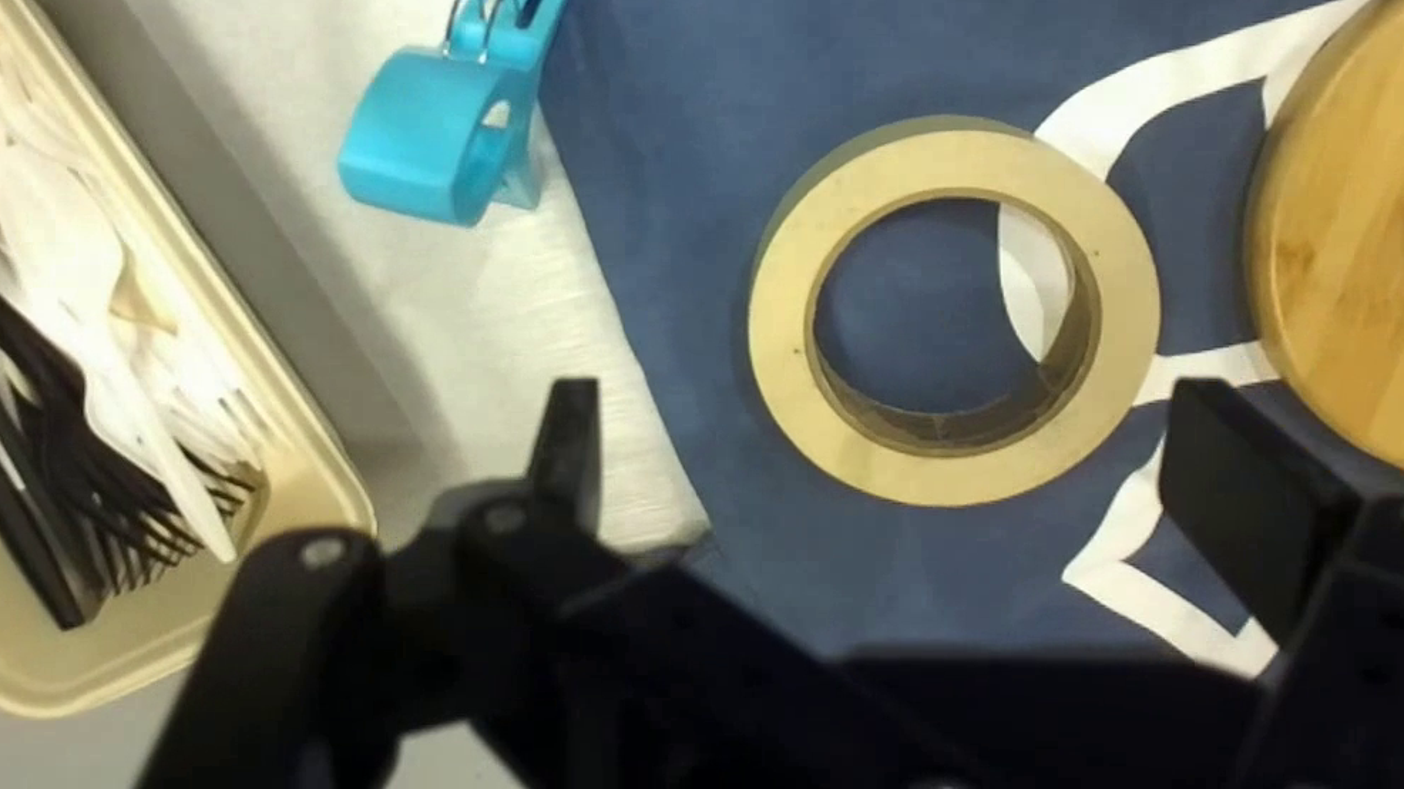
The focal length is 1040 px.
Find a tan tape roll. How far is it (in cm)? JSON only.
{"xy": [951, 459], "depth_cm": 31.4}
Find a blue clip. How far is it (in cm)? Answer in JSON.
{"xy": [433, 160], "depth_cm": 19.0}
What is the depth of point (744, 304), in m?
0.323
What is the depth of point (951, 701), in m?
0.089
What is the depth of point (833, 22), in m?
0.293
